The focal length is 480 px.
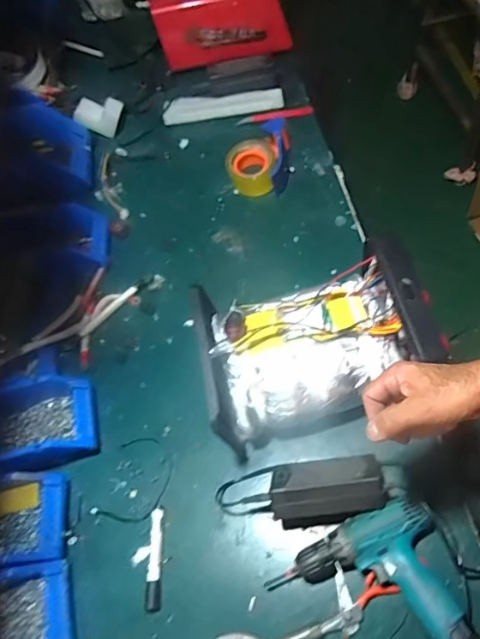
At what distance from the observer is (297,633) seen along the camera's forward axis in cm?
57.9

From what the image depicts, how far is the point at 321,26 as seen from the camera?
6.331ft

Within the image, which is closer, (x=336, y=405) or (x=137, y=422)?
(x=336, y=405)

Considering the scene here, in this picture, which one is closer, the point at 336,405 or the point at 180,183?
the point at 336,405

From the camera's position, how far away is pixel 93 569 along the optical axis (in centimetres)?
68.8

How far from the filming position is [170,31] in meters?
1.10

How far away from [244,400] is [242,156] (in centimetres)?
53.2

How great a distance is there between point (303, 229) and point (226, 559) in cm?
57.2

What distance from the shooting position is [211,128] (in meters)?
1.08

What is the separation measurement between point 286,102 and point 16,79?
55.8 centimetres

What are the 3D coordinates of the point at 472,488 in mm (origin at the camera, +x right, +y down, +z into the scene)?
(583, 425, 1083)

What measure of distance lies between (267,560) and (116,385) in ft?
1.21

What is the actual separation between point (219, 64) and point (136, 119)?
0.22 m

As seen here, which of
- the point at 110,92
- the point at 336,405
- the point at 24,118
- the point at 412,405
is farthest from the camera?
the point at 110,92

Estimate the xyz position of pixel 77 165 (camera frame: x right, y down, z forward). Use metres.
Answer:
(-0.297, -0.293, 1.028)

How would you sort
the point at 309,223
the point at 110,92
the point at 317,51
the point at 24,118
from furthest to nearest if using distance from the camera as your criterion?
1. the point at 317,51
2. the point at 110,92
3. the point at 24,118
4. the point at 309,223

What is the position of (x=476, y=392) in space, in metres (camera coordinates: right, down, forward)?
(0.217, 0.068, 0.401)

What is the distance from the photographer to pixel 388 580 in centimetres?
56.8

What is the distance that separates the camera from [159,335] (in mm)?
861

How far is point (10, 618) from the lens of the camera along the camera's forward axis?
25.50 inches

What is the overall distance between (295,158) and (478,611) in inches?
33.51

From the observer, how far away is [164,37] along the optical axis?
3.648 ft

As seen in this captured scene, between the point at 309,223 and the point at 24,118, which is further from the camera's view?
the point at 24,118
